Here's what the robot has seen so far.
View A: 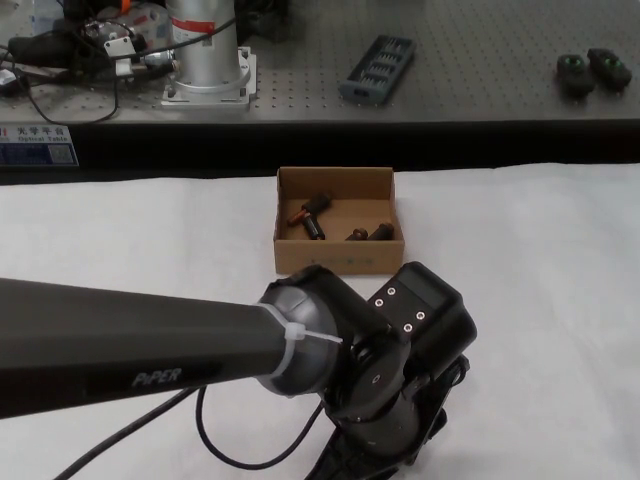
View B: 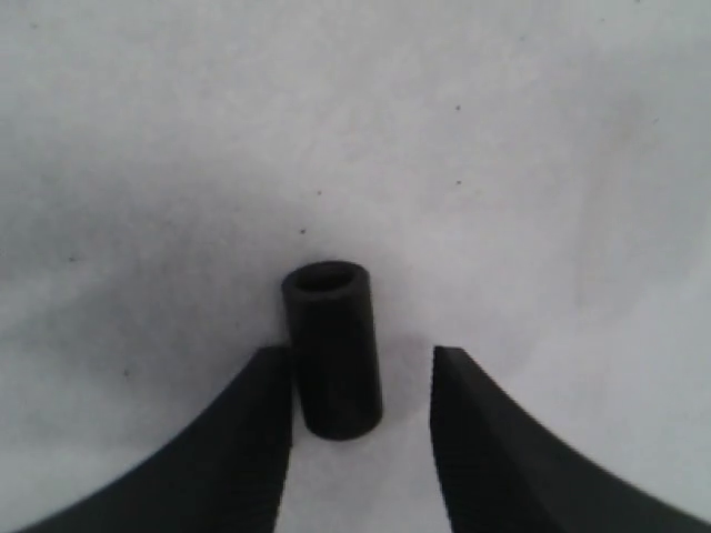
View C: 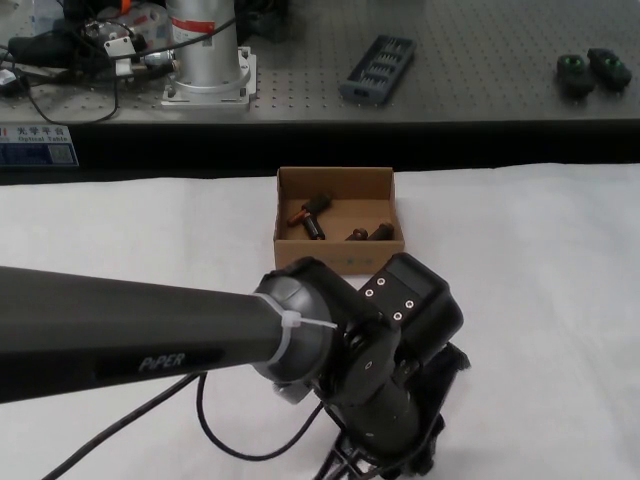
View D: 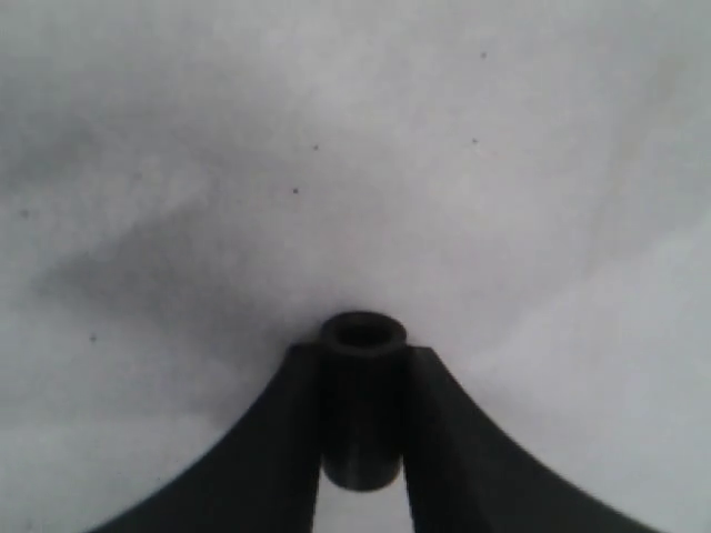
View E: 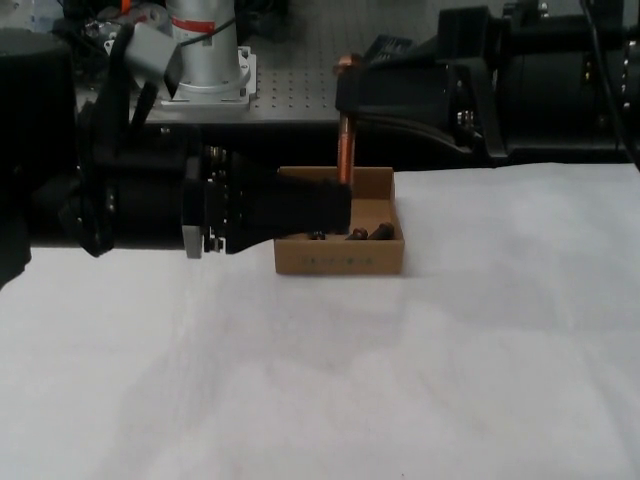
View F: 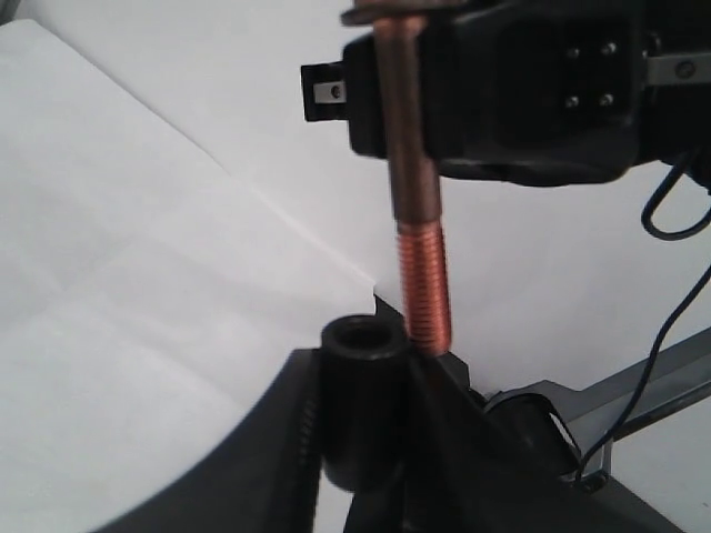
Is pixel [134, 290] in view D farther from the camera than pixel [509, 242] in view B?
Nope
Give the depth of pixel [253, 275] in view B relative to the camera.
114 millimetres
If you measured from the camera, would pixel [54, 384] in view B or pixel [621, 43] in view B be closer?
Pixel [54, 384] in view B
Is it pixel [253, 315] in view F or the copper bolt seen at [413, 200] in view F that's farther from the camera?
Pixel [253, 315] in view F
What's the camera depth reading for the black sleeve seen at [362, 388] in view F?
100 millimetres
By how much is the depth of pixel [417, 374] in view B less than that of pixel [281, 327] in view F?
454 millimetres
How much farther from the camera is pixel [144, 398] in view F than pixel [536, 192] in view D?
305 millimetres
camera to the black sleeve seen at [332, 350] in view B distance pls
108 millimetres
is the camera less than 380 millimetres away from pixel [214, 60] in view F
Nope
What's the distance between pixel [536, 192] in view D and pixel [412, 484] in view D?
67 millimetres
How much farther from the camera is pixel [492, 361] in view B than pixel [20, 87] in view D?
68 millimetres
